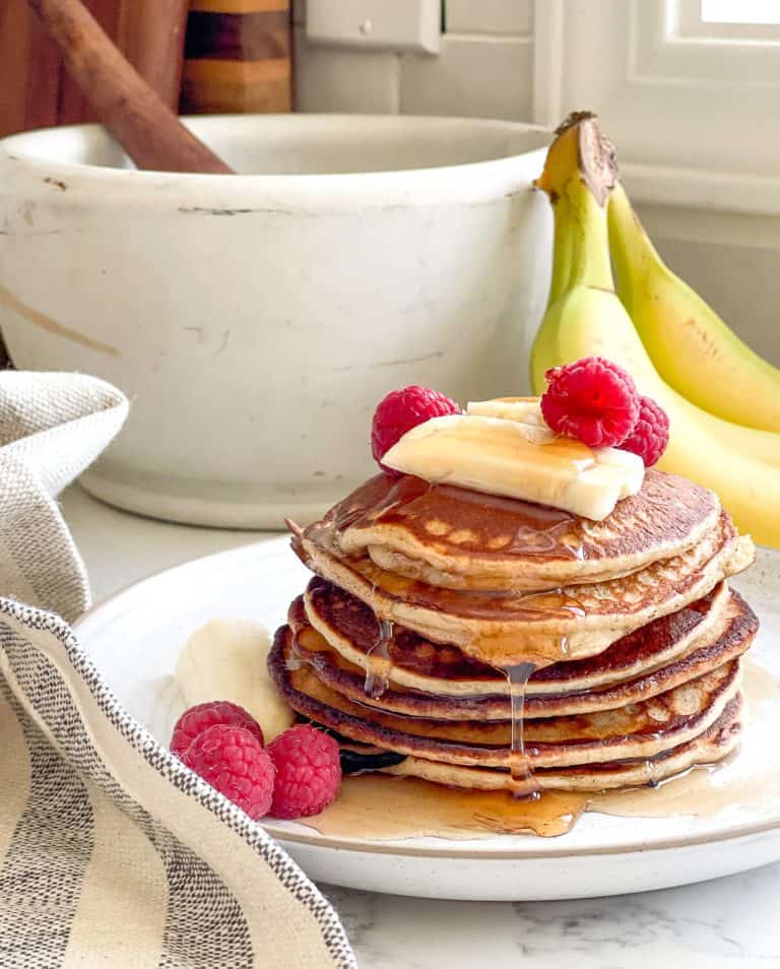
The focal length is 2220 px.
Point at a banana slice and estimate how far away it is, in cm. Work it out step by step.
Position in the image: (518, 464)
Opposite edges: (390, 448), (640, 487)
Apparent size = √((640 - 390)² + (487 - 448)²) = 253 px
Physical size ≈ 5.9 cm
Depth = focal length · physical size / apparent size = 2220 · 5.9 / 253 = 51.8 cm
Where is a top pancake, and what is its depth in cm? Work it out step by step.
Position in the image: (513, 534)
Opposite edges: (306, 534), (714, 525)
Apparent size = √((714 - 306)² + (534 - 525)²) = 408 px
Physical size ≈ 9.5 cm
Depth = focal length · physical size / apparent size = 2220 · 9.5 / 408 = 51.7 cm
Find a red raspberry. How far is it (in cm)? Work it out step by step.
Position in the image: (591, 402)
Opposite edges: (548, 386), (636, 418)
Apparent size = √((636 - 548)² + (418 - 386)²) = 94 px
Physical size ≈ 2.2 cm
Depth = focal length · physical size / apparent size = 2220 · 2.2 / 94 = 52.0 cm
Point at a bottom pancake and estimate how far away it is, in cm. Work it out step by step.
Position in the image: (593, 772)
Opposite edges: (383, 772), (736, 745)
Apparent size = √((736 - 383)² + (772 - 745)²) = 354 px
Physical size ≈ 8.1 cm
Depth = focal length · physical size / apparent size = 2220 · 8.1 / 354 = 50.8 cm
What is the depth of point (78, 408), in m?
0.595
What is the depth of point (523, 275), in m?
0.707
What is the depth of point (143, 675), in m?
0.568
